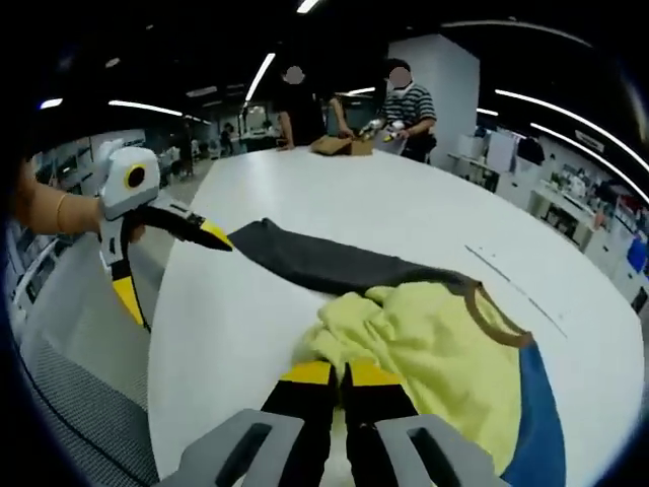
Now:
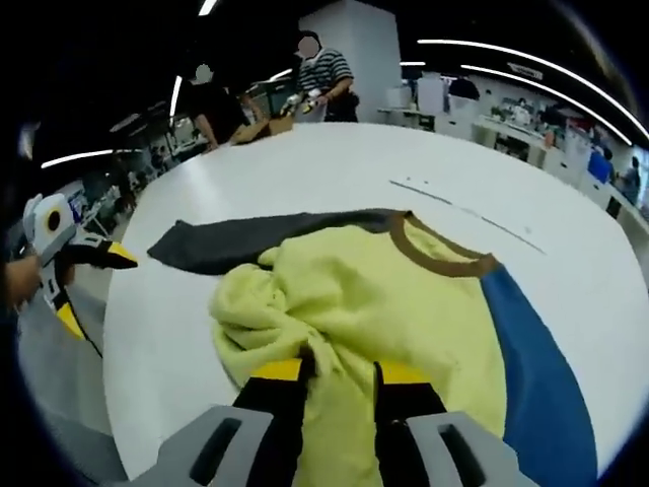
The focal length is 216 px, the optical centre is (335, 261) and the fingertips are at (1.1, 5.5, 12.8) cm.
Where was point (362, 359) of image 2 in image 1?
[430, 393]
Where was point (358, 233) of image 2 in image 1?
[443, 292]
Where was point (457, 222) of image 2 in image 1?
[511, 299]
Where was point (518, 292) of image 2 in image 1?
[541, 366]
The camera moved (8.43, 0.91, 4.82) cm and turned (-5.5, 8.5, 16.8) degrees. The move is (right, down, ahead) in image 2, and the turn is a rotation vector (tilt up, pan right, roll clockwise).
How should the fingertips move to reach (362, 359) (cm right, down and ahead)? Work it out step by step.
Same point in image 1: (430, 393)
Lens distortion: too large to triangulate
Depth by eye ≈ 13.3 cm
Right of the camera ≈ 1.8 cm
Down from the camera ≈ 6.6 cm
From the fingertips = (right, down, depth) − fingertips = (1.8, 6.6, 13.3) − (1.1, 5.5, 12.8) = (0.7, 1.1, 0.5) cm
Is that point where the fingertips would close? maybe
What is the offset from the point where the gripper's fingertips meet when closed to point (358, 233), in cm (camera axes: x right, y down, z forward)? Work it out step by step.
Same point in image 1: (443, 292)
Lens distortion: too large to triangulate
Depth by eye ≈ 22.8 cm
Right of the camera = (x − centre x) × depth / focal length = (358 − 335) × 22.8 / 216 = 2.4 cm
Down from the camera = (y − centre y) × depth / focal length = (233 − 261) × 22.8 / 216 = -3.0 cm
From the fingertips = (right, down, depth) − fingertips = (2.4, -3.0, 22.8) − (1.1, 5.5, 12.8) = (1.3, -8.5, 10.0) cm
Is that point where the fingertips would close? no
